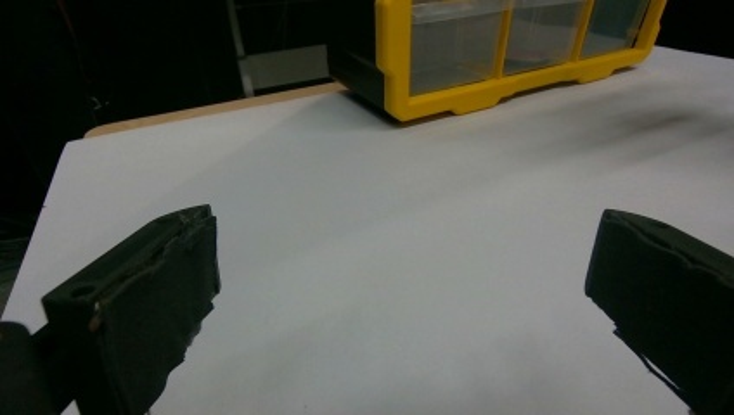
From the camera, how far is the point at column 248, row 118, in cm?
The estimated depth of the point at column 248, row 118 from the camera is 39.4 cm.
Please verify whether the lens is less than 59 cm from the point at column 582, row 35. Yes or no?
yes
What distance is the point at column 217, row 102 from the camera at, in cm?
The distance between the lens and the point at column 217, row 102 is 161.5 cm.
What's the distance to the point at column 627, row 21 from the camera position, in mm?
The z-distance from the camera to the point at column 627, row 21 is 454 mm.
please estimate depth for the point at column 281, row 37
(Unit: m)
From the lens, the point at column 281, row 37 is about 1.637 m away.
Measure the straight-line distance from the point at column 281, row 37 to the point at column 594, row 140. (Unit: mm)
In the real scene, the point at column 281, row 37 and the point at column 594, row 140 are separated by 1587 mm, point to point.
